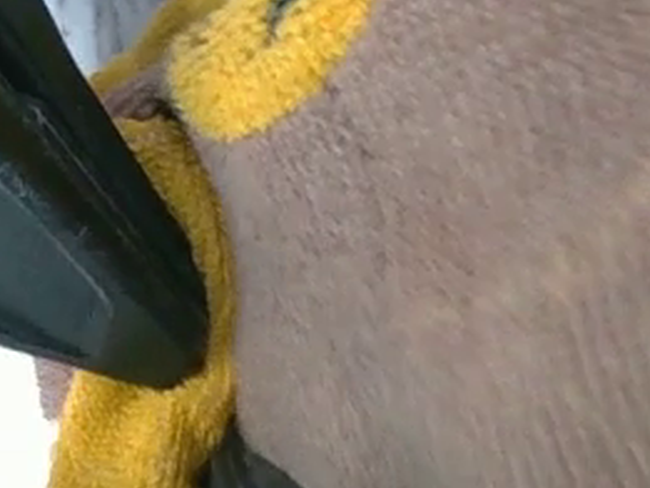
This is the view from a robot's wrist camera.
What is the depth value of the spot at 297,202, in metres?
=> 0.120 metres
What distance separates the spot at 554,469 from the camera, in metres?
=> 0.099 metres
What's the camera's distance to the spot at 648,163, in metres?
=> 0.094 metres
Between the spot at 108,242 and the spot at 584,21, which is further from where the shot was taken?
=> The spot at 108,242
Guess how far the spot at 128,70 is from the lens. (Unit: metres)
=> 0.148 metres
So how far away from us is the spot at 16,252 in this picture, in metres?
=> 0.125 metres
